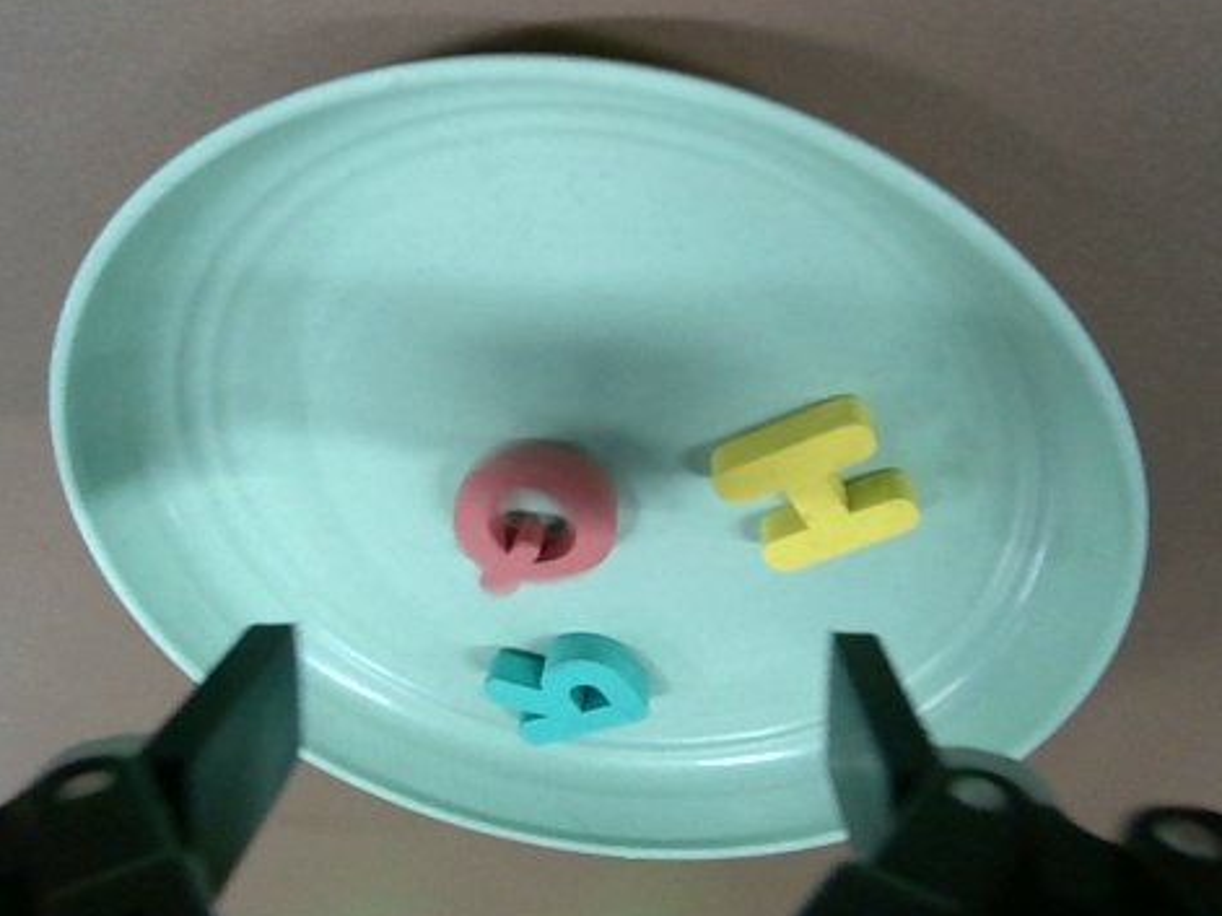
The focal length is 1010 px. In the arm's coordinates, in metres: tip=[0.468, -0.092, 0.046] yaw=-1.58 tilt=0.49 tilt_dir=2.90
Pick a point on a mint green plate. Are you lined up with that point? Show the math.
Mint green plate: pixel (258, 328)
Spot straight below the gripper: (601, 507)
Offset right in the picture ≈ -0.066 m
Offset up in the picture ≈ 0.035 m
Picture right, in the arm's axes = (cos(yaw), sin(yaw)) = (cos(-1.58), sin(-1.58)) = (-0.009, -1.000)
Picture up, in the arm's axes = (-sin(yaw), cos(yaw)) = (1.000, -0.009)
Move = offset right × picture right + offset up × picture up = -0.066 × (-0.009, -1.000) + 0.035 × (1.000, -0.009) = (0.036, 0.066) m
Goal = tip + move = (0.468, -0.092) + (0.036, 0.066) = (0.504, -0.026) m
Distance to move = √(0.036² + 0.066²) = 0.075 m
Lined up (within 0.02 m)? 0.075 ≥ 0.02, so no
